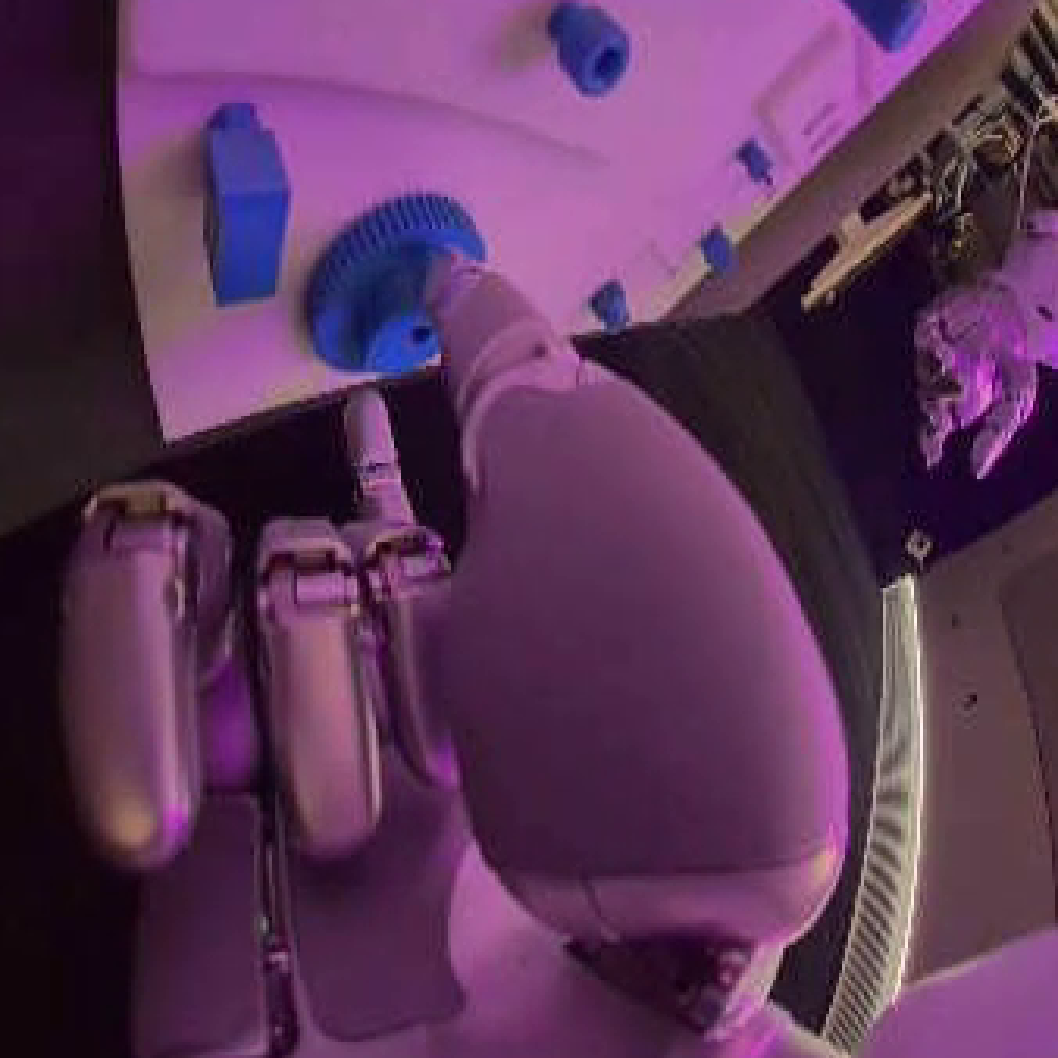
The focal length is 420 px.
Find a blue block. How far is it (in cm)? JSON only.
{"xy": [248, 198], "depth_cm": 5.6}
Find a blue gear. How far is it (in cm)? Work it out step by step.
Pixel: (389, 283)
Endpoints: (344, 370), (431, 196)
Span in the image = √((431 - 344)² + (370 - 196)²) = 195 px
Real span ≈ 5.2 cm
Distance = focal length · real span / span in the image = 420 · 5.2 / 195 = 11.2 cm
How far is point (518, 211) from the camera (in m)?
0.136
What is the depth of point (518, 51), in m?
0.071
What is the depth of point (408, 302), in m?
0.112
